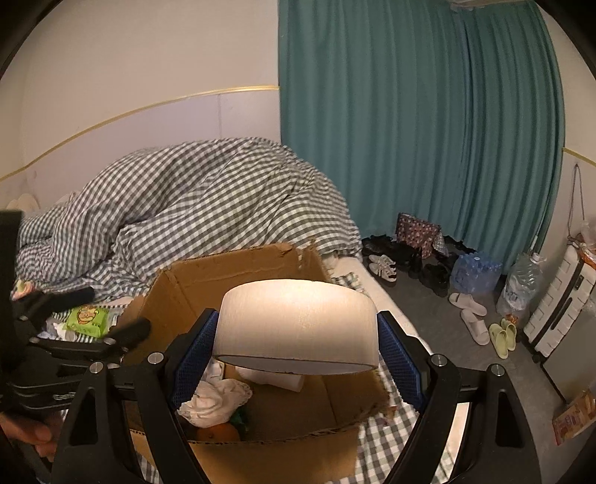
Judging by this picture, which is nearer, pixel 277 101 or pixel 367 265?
pixel 277 101

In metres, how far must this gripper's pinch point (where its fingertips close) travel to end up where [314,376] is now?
0.235

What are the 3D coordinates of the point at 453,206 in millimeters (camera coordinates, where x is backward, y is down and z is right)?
(-1730, -392, 1424)

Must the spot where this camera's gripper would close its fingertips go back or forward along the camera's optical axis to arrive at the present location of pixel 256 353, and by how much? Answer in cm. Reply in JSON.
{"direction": "back", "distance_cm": 5.8}

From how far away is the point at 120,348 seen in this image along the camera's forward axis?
0.341 ft

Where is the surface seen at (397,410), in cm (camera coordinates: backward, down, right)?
(-23.7, 22.0, 13.6)

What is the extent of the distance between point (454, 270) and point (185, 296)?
1620 mm

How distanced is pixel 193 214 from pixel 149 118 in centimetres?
104.3

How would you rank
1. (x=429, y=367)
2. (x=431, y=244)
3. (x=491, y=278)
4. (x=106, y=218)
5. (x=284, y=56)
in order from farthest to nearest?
1. (x=431, y=244)
2. (x=491, y=278)
3. (x=284, y=56)
4. (x=106, y=218)
5. (x=429, y=367)

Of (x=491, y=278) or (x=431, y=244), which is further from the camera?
(x=431, y=244)

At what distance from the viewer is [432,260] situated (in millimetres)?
1605

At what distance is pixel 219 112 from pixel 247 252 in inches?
42.35

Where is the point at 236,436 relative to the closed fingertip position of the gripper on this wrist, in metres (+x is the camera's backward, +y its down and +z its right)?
(-0.072, 0.188, -0.075)

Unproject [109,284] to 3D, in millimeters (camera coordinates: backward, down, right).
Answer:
(-456, 92, -503)

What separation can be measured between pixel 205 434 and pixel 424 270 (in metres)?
1.613

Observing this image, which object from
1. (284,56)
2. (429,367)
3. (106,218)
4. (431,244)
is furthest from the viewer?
(431,244)

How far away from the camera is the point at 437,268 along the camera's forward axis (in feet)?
4.755

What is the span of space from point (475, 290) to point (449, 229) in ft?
2.775

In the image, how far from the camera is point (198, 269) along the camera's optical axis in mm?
349

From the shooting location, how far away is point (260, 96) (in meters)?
1.045

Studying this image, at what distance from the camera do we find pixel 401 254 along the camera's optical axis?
1.569 metres

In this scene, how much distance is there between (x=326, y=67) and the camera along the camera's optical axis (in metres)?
1.055

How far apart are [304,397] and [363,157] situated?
1484mm

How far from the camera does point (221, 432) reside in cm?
19.5

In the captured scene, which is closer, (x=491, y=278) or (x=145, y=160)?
(x=145, y=160)

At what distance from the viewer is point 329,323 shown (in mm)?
77

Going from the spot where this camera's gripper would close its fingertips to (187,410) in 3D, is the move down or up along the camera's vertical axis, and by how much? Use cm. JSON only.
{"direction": "down", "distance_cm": 15.2}
